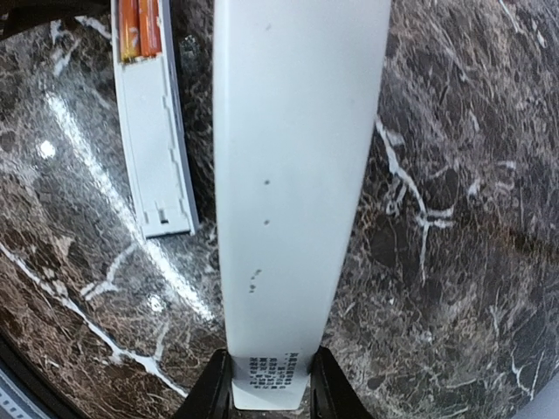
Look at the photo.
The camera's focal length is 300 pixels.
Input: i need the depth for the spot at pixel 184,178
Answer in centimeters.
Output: 13.9 centimeters
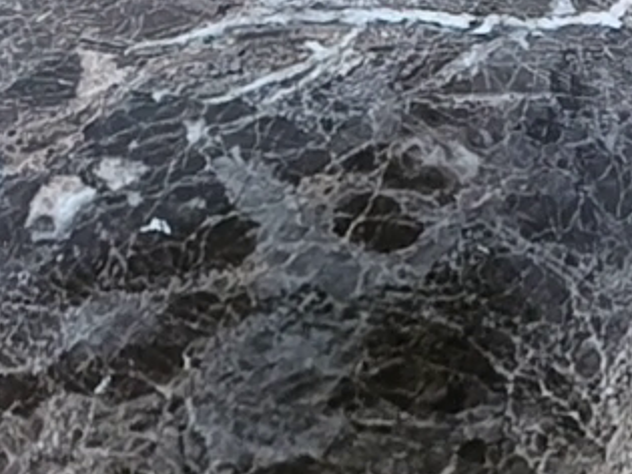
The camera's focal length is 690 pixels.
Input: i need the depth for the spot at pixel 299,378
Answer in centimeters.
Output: 13.4 centimeters
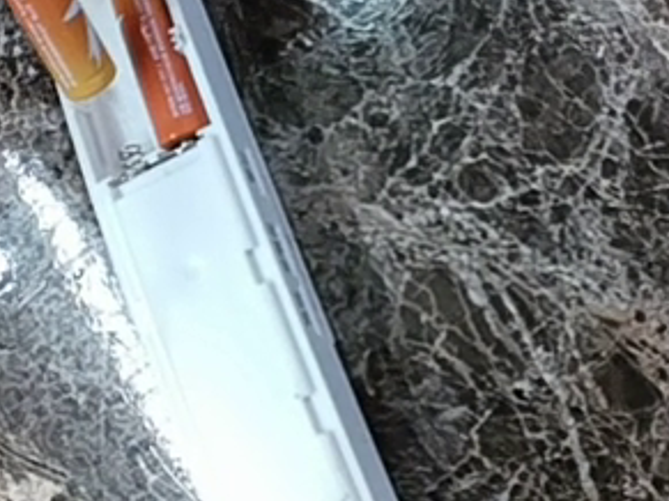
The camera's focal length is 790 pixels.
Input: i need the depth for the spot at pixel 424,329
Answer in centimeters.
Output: 14.7 centimeters
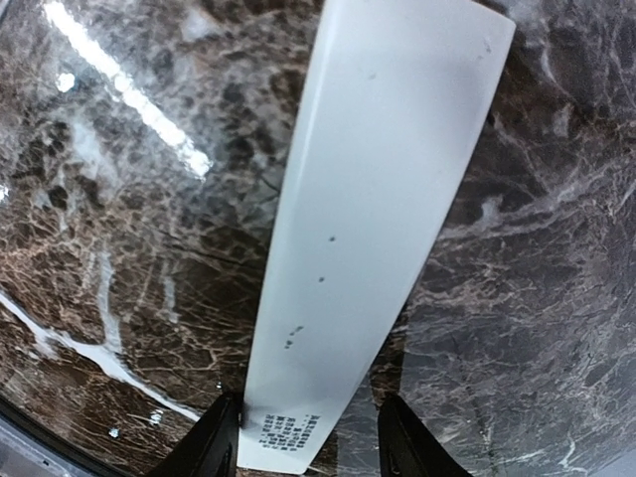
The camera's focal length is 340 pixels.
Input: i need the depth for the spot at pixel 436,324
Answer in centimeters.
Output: 7.5 centimeters
